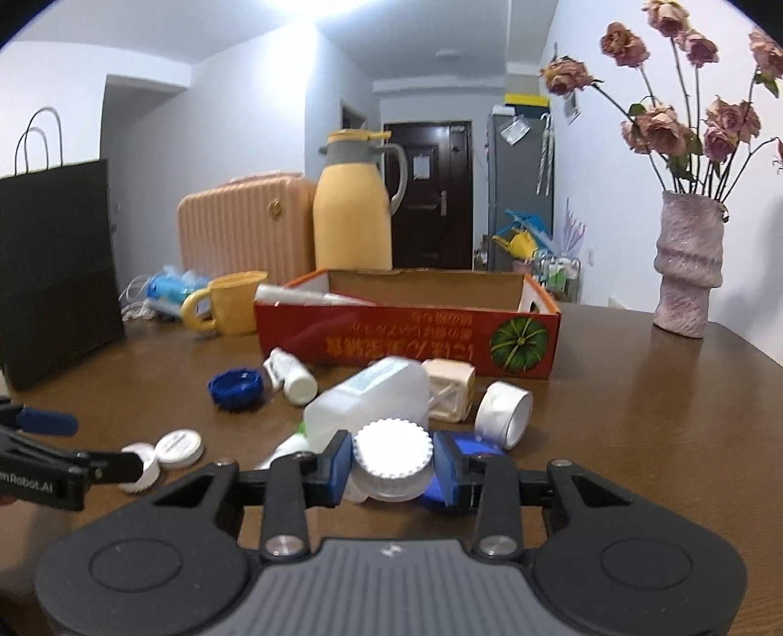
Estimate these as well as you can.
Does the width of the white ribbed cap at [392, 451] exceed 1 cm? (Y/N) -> Y
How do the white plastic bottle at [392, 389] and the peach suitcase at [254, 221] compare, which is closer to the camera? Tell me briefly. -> It looks like the white plastic bottle is nearer.
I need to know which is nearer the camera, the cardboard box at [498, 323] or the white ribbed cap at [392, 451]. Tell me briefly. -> Going with the white ribbed cap.
